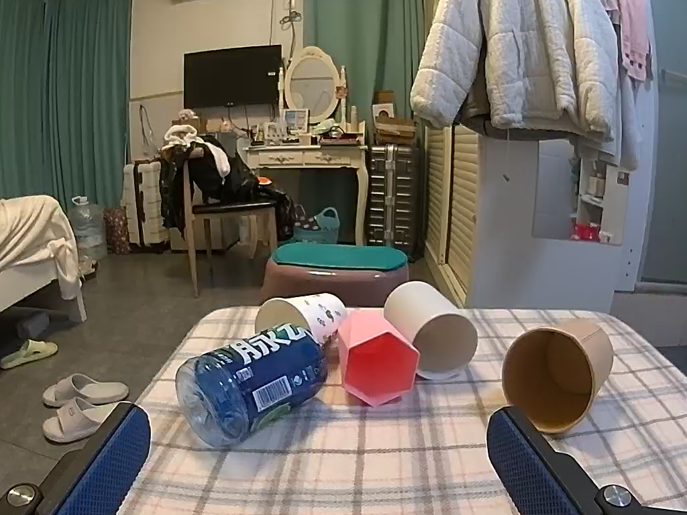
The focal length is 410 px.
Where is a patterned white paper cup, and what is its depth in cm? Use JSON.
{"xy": [303, 316], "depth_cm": 37.9}
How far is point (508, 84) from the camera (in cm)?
91.5
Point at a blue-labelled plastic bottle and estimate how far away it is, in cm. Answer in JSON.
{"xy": [251, 383], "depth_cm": 28.5}
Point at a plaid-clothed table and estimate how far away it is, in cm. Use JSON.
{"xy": [333, 503], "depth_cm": 24.3}
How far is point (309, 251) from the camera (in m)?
0.986
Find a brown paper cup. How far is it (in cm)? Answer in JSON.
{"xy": [558, 383], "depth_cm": 34.7}
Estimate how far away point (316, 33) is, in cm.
246.8
